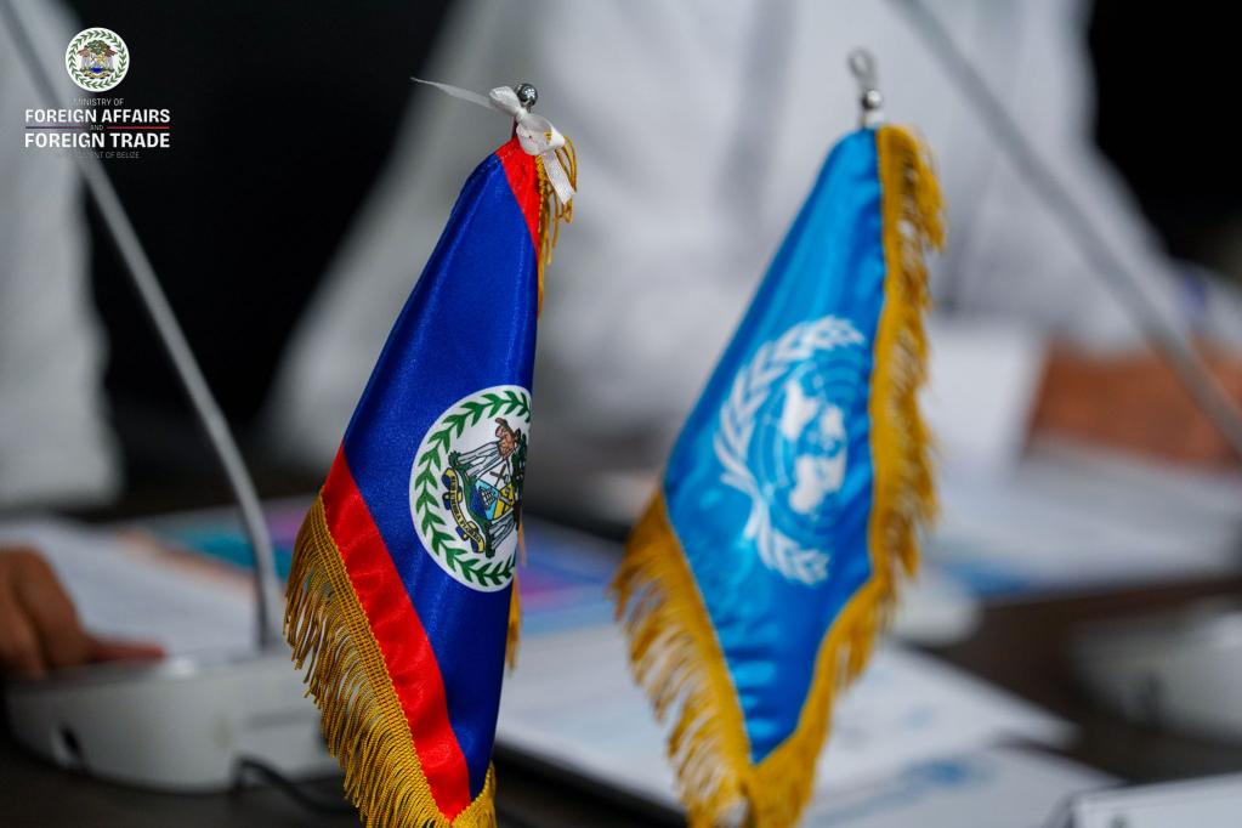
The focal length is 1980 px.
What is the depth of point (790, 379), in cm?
48.8
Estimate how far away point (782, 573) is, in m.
0.485
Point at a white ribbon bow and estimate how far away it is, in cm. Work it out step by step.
Location: (525, 129)
Endpoints: (410, 78), (573, 186)
Size in pixels = √((573 - 410)² + (186 - 78)²) = 196 px
True size ≈ 4.2 cm
Distance = focal length × true size / size in pixels = 1980 × 4.2 / 196 = 42.4 cm
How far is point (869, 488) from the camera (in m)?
0.503
